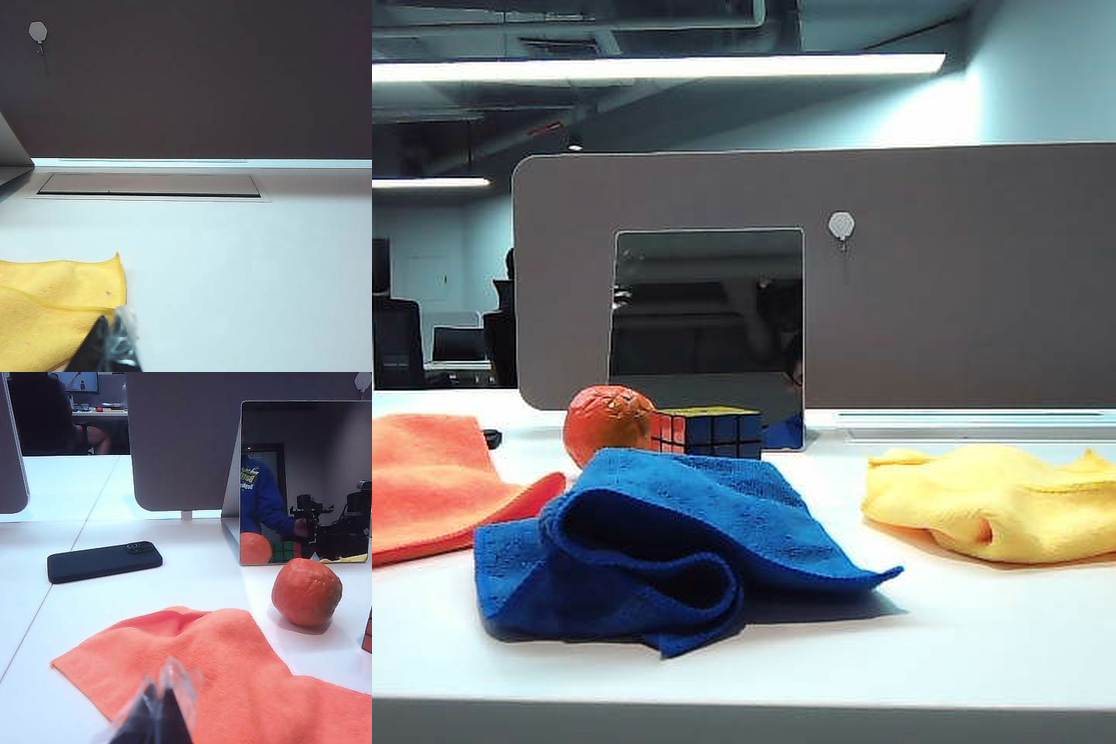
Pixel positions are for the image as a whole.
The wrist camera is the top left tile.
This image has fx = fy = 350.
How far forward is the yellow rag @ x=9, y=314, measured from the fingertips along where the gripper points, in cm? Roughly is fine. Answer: 14
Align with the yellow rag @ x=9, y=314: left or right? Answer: left
